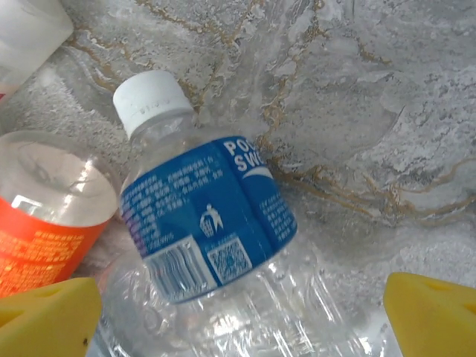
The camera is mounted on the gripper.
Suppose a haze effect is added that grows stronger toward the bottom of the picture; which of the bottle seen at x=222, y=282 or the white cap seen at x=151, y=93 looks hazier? The bottle
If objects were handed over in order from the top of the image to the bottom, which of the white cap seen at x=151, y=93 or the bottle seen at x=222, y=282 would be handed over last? The bottle
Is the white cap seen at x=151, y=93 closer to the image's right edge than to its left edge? No
